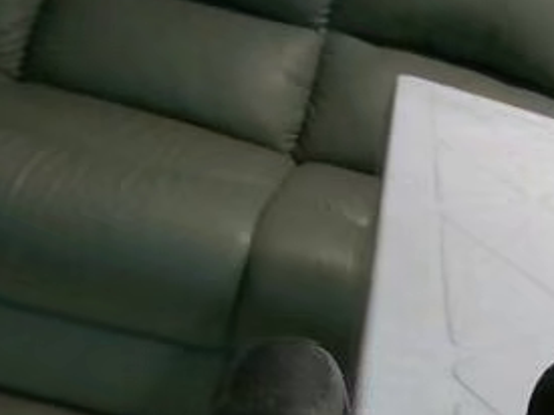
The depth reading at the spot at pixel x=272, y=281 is 992mm.
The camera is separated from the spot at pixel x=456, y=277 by 361mm.
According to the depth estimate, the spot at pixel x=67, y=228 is 1008mm from the camera.
